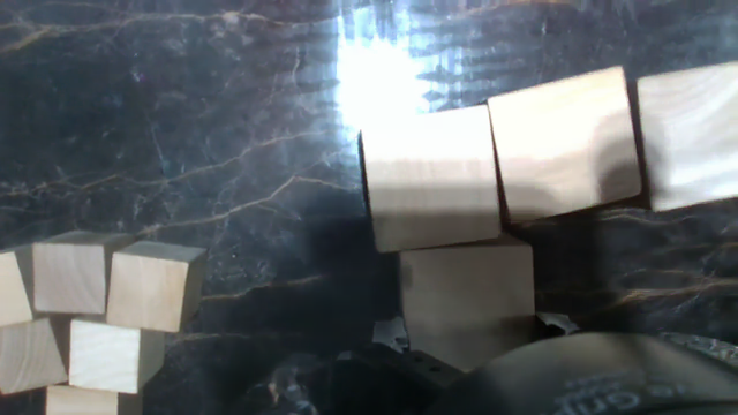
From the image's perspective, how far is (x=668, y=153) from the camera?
0.195 metres

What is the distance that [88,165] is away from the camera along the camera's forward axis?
0.782ft

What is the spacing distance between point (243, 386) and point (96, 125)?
14.0cm

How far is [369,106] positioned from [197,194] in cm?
8.9

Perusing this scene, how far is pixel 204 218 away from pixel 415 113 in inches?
4.30

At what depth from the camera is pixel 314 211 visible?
24.4 cm

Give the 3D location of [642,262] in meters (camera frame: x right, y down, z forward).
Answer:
(0.128, 0.025, 0.252)

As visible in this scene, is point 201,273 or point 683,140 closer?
point 683,140

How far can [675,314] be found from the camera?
0.256 meters

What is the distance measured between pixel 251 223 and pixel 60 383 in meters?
0.104

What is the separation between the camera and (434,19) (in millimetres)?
234

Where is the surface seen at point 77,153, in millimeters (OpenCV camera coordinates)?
(-135, -26, 237)

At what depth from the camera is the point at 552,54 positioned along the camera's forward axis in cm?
23.7

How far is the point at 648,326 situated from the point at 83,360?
258mm

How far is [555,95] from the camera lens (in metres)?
0.192

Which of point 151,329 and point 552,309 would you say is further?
point 552,309

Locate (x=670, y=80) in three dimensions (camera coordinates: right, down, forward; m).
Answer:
(0.107, -0.048, 0.191)

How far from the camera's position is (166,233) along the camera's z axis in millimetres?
243

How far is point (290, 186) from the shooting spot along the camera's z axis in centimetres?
24.2

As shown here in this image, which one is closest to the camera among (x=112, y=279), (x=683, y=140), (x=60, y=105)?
(x=683, y=140)

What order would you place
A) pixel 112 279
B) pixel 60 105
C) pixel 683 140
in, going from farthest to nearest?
1. pixel 60 105
2. pixel 112 279
3. pixel 683 140

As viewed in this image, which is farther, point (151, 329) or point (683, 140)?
point (151, 329)

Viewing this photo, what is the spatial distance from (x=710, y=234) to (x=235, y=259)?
0.744 feet
